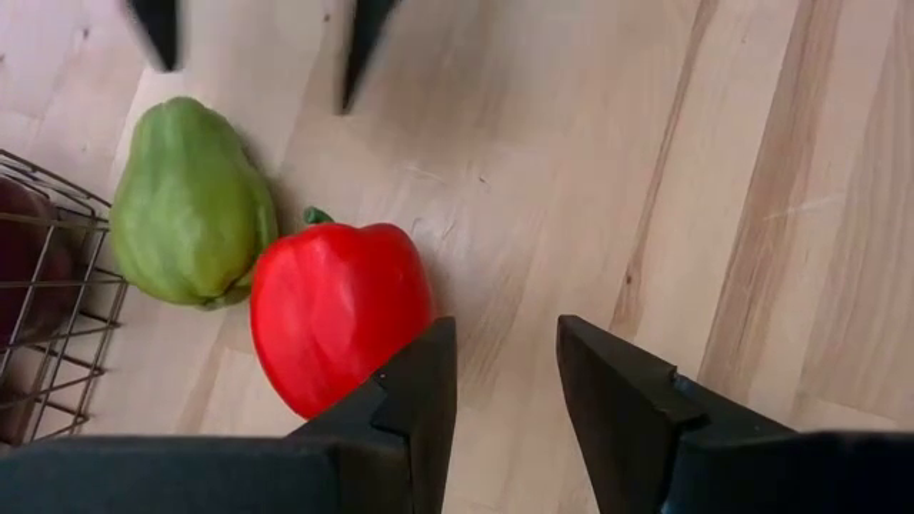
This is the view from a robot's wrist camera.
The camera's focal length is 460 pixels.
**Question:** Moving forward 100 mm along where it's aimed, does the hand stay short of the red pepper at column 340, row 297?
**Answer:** No

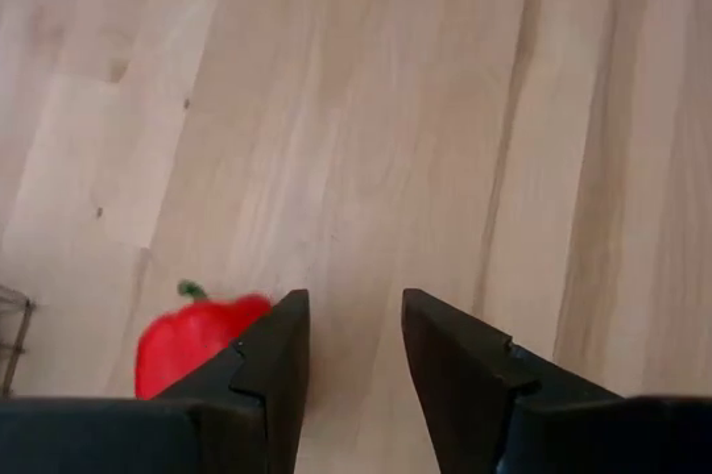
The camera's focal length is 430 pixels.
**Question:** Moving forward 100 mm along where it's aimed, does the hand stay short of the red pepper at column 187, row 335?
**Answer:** No

